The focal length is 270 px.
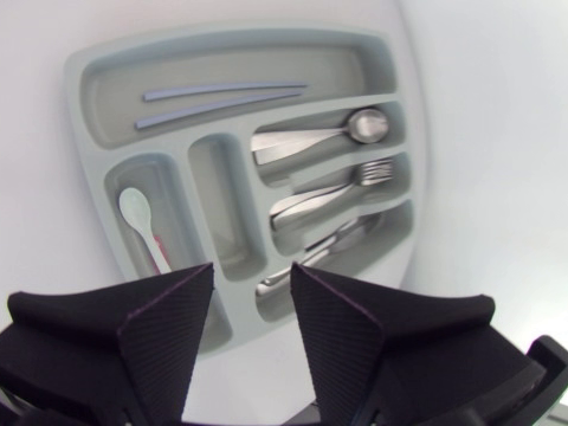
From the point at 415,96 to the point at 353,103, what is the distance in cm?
27.5

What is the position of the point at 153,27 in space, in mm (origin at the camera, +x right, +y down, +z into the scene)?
(-112, -165, 176)

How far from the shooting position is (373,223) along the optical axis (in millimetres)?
384

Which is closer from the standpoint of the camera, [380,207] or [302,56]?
[302,56]

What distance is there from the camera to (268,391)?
13.28 inches

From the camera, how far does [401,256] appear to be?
1.552ft

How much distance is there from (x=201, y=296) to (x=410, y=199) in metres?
0.316

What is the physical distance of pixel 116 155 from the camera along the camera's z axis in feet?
0.513

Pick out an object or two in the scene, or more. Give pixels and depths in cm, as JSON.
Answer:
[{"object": "organizer", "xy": [77, 107], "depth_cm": 13.5}, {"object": "small white spoon", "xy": [140, 219], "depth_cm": 19.8}]

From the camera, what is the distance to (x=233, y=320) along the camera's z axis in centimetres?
23.0

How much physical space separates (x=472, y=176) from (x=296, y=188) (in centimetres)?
39.7

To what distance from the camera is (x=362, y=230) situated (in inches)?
14.58

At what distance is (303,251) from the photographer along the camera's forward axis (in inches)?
10.09

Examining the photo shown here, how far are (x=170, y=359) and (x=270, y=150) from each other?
220mm

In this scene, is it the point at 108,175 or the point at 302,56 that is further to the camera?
the point at 302,56

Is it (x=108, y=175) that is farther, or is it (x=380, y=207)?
(x=380, y=207)

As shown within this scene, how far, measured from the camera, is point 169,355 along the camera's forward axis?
7.8cm

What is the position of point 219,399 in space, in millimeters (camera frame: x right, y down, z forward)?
(-78, 251, 290)
